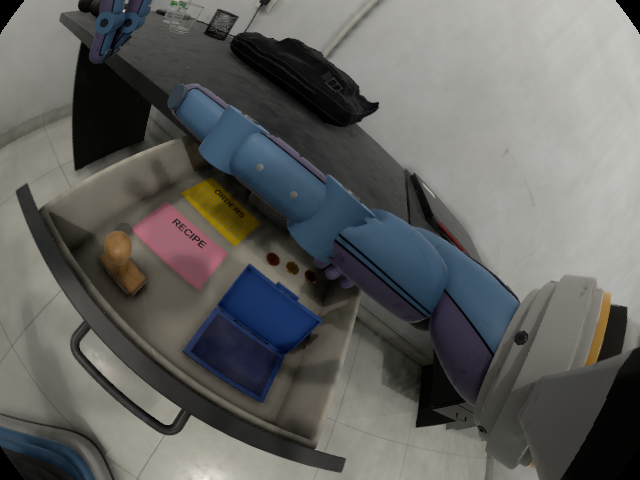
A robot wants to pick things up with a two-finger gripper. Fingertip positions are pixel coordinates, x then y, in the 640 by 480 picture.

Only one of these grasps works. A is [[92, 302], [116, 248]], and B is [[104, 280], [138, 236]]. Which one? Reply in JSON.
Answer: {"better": "B", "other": "finger_hits_object"}

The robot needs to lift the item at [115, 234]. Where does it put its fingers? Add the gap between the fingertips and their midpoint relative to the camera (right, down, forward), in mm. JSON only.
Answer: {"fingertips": [[98, 260], [141, 250]], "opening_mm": 52, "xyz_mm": [-205, 16, 172]}

